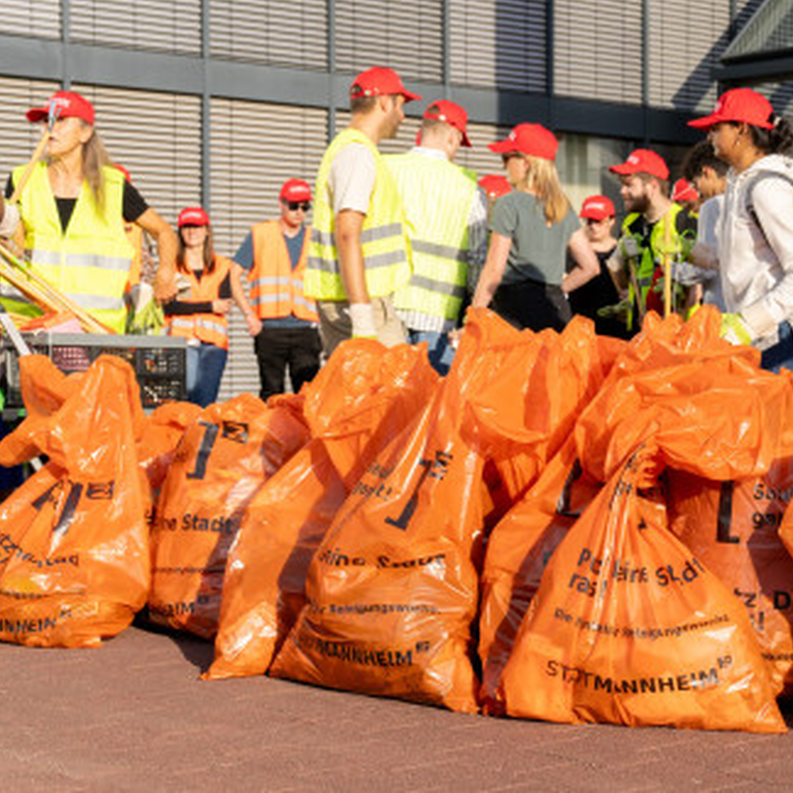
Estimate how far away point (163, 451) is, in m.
6.012
